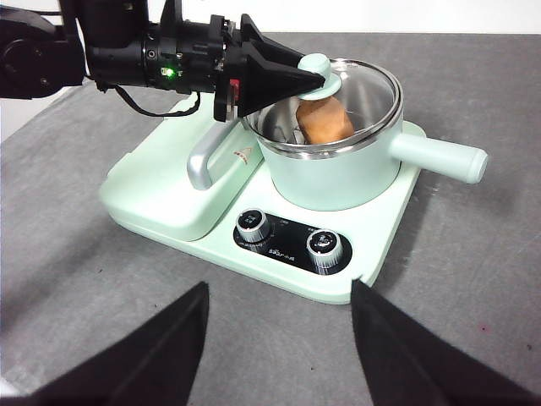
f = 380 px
is there a potato here yes
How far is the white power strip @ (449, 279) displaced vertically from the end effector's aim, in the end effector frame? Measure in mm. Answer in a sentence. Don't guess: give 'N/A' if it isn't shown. N/A
